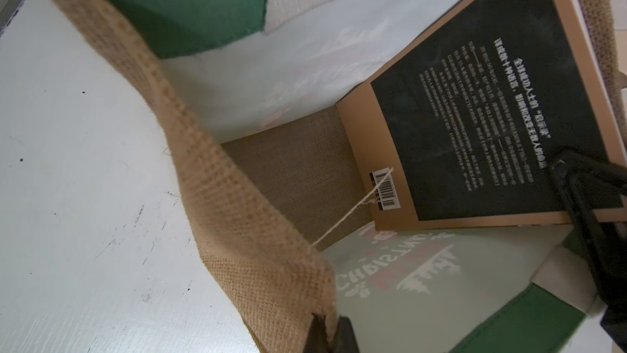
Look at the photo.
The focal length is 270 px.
How far in the gripper's pointing direction does the upright book located at (488, 109) lie beyond the fingertips? Use millimetres. Digits only.
Answer: 131
Give the up/down error between the gripper's forward axis and the upright book located at (488, 109), measured in the wrist camera view. Use millimetres.
Answer: up: 45
Relative to my fingertips, how far to the side is the upright book located at (488, 109)? Use millimetres.
Answer: right: 113
